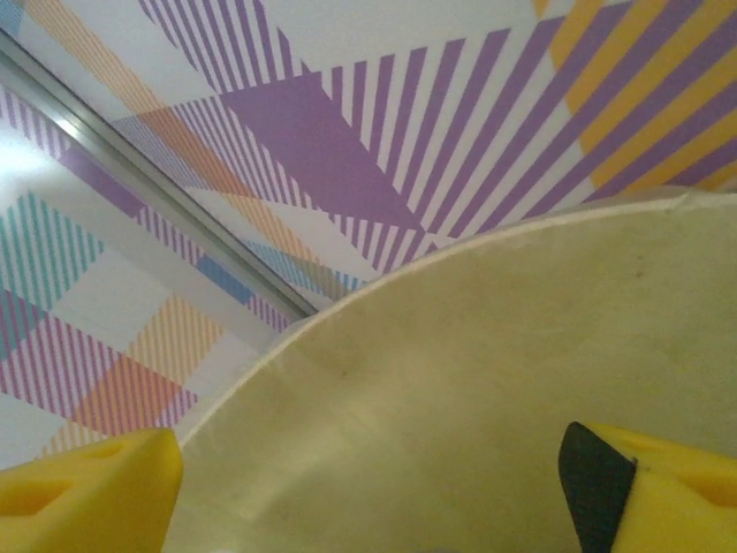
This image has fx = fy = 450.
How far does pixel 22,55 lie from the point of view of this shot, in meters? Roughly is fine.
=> Pixel 22,55 sits 0.38 meters from the camera.
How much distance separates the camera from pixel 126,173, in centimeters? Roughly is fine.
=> Pixel 126,173 sits 45 centimeters from the camera.
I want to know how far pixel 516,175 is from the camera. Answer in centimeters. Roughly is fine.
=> The distance from the camera to pixel 516,175 is 14 centimeters.
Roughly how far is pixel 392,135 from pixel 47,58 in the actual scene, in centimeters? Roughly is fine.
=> A string stretched from pixel 392,135 to pixel 47,58 would measure 36 centimeters.
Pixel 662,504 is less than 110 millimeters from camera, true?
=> Yes.
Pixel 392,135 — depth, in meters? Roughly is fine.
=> The distance between the lens and pixel 392,135 is 0.16 meters.
